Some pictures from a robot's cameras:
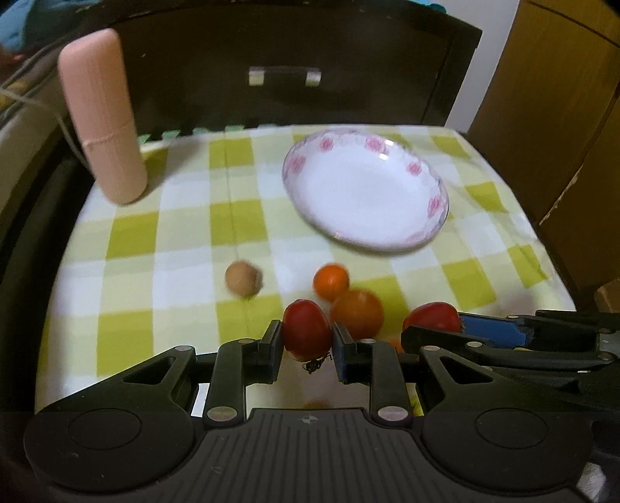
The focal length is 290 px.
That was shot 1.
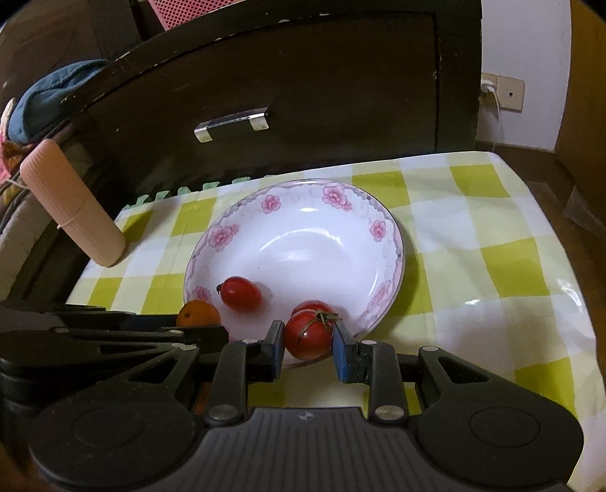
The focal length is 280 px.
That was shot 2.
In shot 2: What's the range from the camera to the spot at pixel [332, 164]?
330 millimeters.
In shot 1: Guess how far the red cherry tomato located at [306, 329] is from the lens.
140 millimeters.
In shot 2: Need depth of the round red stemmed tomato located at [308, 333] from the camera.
131 millimeters.
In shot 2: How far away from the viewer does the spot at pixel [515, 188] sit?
237 millimeters.
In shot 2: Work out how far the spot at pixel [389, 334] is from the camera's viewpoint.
194 millimeters.
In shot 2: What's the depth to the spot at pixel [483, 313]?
177 millimeters.
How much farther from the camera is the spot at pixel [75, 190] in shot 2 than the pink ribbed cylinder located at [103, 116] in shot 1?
65 millimeters.
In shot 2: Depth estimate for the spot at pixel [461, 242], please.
222 millimeters.
